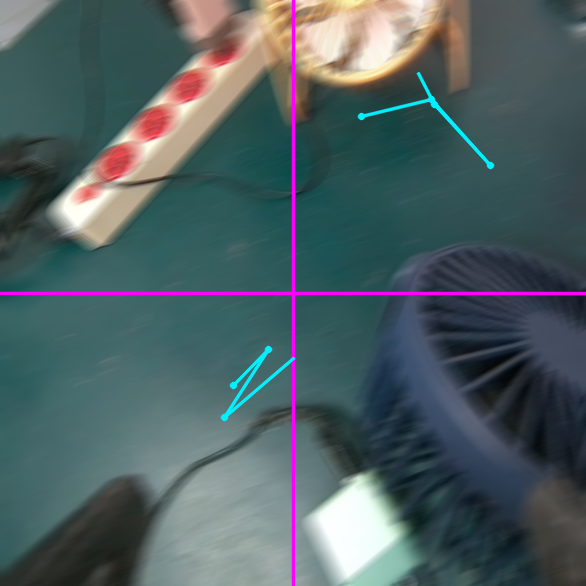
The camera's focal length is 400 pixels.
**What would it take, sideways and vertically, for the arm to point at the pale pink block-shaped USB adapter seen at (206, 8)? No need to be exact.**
Left: 0.10 m, then up: 0.12 m

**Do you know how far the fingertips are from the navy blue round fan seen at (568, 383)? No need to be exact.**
0.10 m

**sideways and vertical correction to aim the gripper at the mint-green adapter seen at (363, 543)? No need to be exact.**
Right: 0.02 m, then down: 0.11 m

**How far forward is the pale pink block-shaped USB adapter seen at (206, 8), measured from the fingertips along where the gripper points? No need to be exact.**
0.32 m

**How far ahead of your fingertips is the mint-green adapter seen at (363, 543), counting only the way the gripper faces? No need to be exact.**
0.06 m

